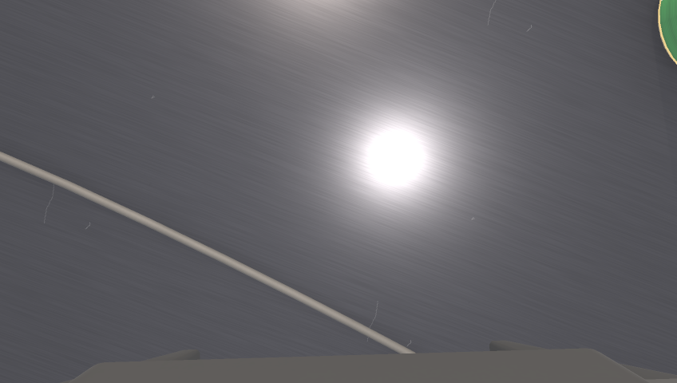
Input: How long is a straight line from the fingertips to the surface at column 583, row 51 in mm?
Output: approximately 192 mm
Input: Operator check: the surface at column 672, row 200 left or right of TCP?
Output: right
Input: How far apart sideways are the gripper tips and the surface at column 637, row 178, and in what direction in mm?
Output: 157 mm to the right
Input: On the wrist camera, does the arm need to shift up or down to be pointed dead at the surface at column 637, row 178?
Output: up
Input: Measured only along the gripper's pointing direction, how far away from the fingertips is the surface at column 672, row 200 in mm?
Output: approximately 65 mm
